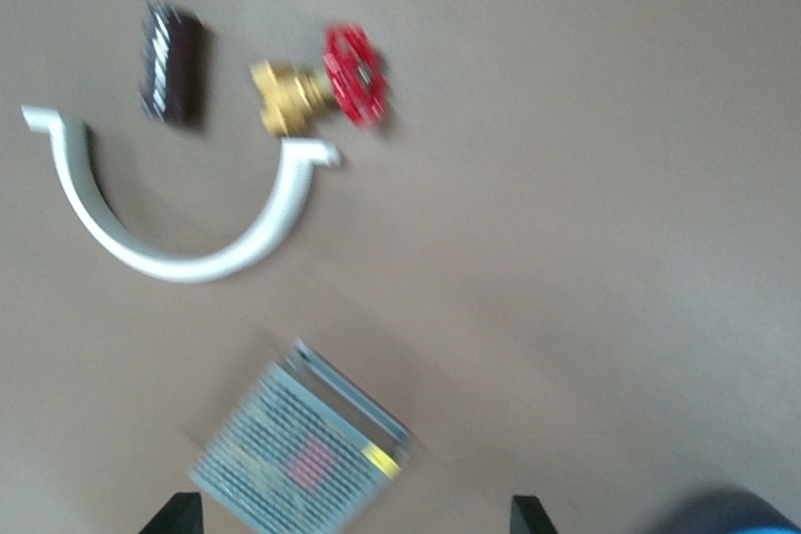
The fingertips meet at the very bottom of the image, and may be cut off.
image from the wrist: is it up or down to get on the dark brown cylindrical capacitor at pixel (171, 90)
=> Up
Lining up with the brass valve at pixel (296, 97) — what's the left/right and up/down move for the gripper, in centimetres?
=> Left by 4.2 centimeters, up by 17.9 centimeters
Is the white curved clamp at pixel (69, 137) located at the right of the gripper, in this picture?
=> Nope
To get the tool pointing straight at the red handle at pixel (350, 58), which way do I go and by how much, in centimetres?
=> Left by 1.0 centimeters, up by 19.2 centimeters
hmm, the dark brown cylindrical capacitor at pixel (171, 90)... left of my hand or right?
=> Left
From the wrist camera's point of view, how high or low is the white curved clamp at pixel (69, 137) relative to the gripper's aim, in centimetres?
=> Up by 16.7 centimeters
